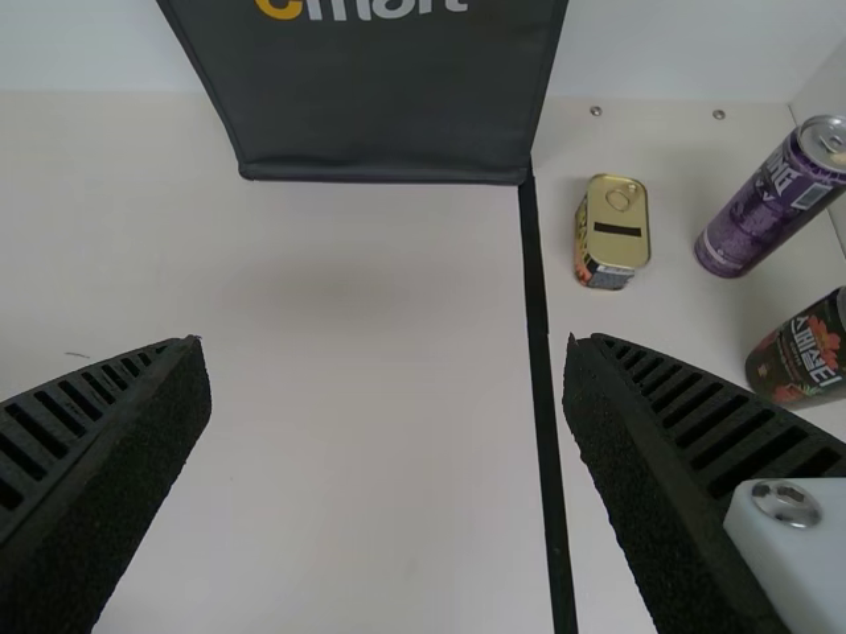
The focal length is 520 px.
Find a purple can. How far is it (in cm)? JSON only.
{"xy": [800, 178], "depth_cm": 37.9}
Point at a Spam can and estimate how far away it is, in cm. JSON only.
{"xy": [612, 217], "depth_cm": 47.0}
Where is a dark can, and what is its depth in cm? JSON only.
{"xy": [797, 363], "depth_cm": 39.0}
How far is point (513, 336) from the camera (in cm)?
46.8
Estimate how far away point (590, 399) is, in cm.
9.9
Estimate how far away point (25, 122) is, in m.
0.564
